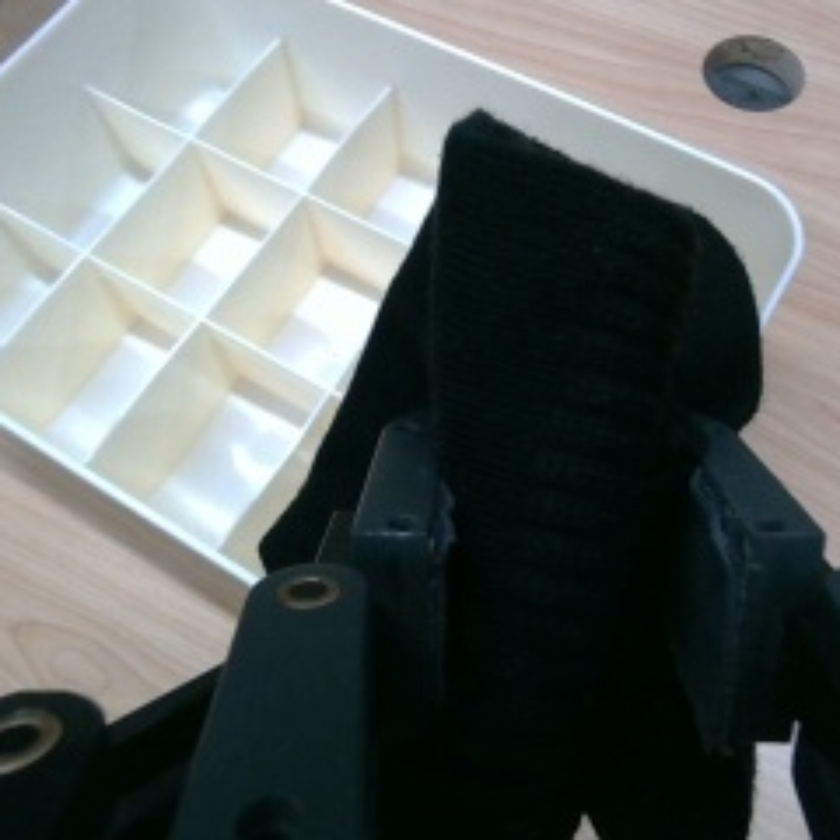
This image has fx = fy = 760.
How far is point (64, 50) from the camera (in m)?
0.31
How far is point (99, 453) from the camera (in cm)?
25.6
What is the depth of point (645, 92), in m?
0.37
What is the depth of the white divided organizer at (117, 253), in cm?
29.0
